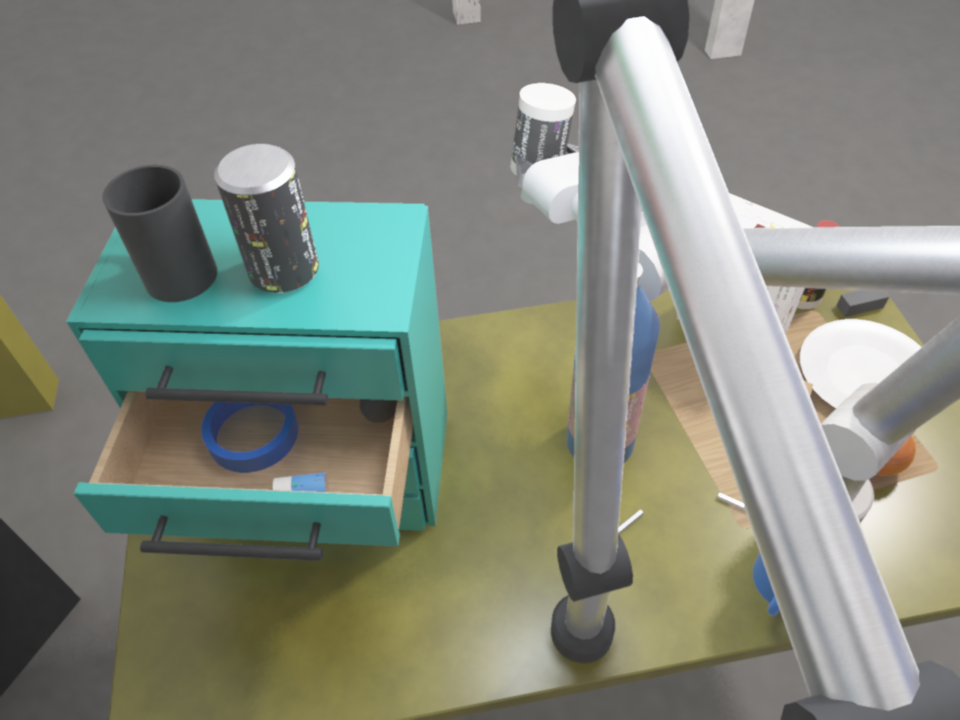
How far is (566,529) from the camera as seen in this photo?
0.977 m

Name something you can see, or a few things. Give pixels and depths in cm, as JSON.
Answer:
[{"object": "mug", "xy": [161, 232], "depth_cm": 67.9}, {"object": "block", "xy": [861, 302], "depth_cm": 116.8}]

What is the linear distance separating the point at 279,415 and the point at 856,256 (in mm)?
588

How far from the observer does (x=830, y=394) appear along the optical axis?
108.0 centimetres

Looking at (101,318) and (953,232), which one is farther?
(101,318)

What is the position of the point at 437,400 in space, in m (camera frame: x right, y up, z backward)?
(-0.051, -0.048, -0.962)

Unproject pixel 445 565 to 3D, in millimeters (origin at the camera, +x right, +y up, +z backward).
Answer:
(-41, -242, -951)

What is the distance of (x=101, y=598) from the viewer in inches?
62.41

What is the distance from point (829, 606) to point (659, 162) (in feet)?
0.675

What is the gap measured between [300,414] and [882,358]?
79.9 centimetres

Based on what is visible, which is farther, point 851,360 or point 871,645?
point 851,360

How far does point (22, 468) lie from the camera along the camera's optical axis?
1.783 m

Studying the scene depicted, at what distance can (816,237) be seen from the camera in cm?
74.4

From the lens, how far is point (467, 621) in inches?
35.73

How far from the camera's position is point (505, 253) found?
7.157ft

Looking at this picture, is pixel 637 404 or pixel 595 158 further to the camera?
pixel 637 404

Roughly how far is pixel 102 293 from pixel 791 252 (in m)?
0.642

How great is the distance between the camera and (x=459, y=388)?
111.8 centimetres
